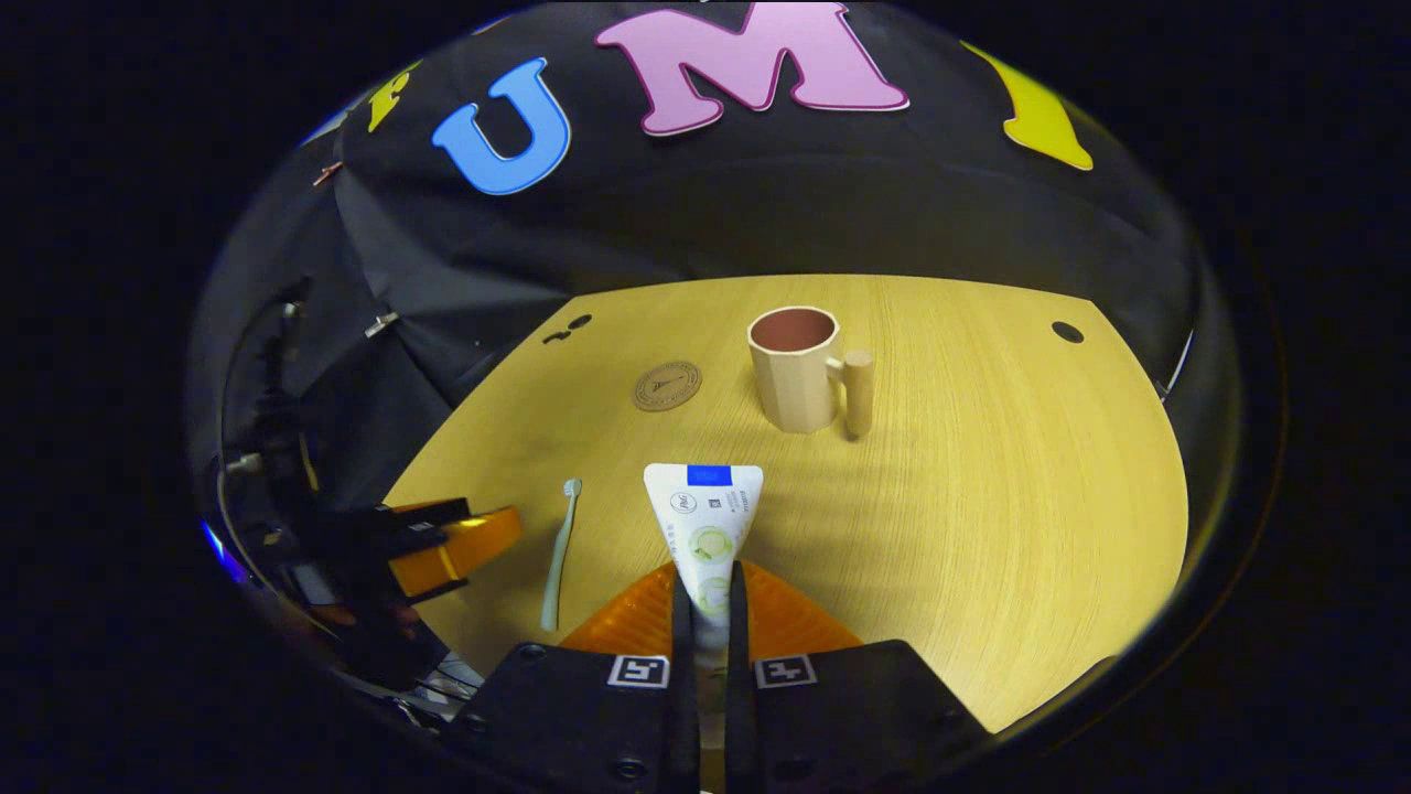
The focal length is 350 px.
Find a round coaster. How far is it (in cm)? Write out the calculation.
Position in the image: (667, 386)
Edges: (633, 399), (701, 373)
Span in the image = sqrt((701 - 633)^2 + (399 - 373)^2) = 73 px
Physical span: about 9.2 cm
Distance = focal length * physical span / span in the image = 350 * 9.2 / 73 = 44.1 cm
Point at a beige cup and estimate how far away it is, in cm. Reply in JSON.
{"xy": [796, 369], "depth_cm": 26.5}
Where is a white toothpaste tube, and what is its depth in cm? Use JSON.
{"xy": [703, 518], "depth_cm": 13.7}
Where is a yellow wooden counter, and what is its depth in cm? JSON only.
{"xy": [992, 529], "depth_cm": 18.6}
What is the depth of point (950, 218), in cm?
34.7
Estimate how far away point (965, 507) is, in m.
0.209
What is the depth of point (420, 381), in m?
0.765
